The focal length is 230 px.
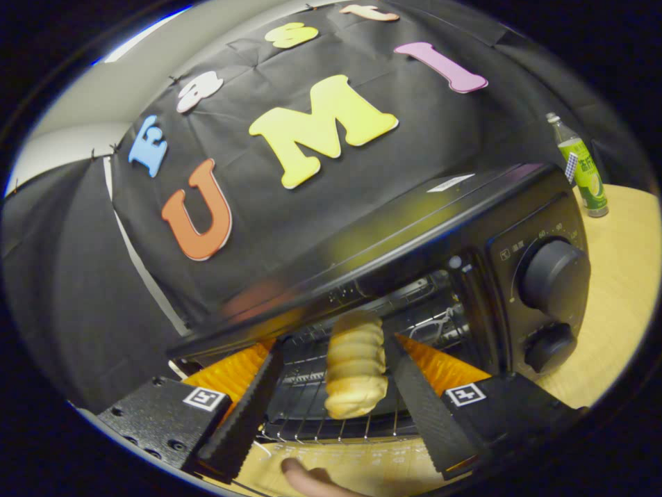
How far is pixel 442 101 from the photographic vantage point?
1.293ft

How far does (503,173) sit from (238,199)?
0.608 metres

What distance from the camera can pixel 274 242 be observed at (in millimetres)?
551

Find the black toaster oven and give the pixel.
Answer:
[439,214]

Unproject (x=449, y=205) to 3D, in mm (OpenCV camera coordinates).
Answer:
(51, -22, 87)

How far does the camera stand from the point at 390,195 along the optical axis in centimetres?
46.4

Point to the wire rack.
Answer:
[300, 409]

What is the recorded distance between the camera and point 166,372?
0.520 metres

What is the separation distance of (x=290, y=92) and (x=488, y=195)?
0.721m

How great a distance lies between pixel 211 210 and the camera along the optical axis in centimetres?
60.3

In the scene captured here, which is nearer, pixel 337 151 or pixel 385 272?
pixel 385 272

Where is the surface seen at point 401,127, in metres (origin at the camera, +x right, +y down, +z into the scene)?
(0.161, -0.325, 0.442)

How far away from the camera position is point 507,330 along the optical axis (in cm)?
6.6

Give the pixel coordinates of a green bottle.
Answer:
[585, 172]

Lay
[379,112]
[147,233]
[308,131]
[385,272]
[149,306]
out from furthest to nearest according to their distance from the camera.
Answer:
1. [147,233]
2. [149,306]
3. [308,131]
4. [379,112]
5. [385,272]

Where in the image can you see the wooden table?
[629, 276]

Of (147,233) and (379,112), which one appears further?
(147,233)

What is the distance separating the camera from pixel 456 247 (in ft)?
0.215

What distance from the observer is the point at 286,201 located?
0.537 metres

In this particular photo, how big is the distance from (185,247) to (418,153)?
2.422 ft

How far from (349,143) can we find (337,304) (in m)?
0.509

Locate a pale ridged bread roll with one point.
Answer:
(355, 367)
